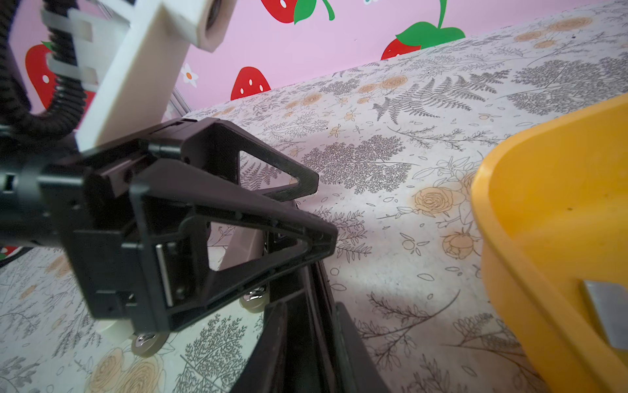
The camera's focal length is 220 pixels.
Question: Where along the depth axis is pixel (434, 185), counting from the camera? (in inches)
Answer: 7.2in.

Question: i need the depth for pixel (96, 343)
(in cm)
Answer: 19.1cm.

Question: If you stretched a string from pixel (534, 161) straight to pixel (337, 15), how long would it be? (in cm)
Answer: 46.2cm.

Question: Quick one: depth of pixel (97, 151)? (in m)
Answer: 0.082m.

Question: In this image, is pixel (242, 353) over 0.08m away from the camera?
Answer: Yes.

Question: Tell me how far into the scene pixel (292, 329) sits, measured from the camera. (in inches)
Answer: 3.8in.

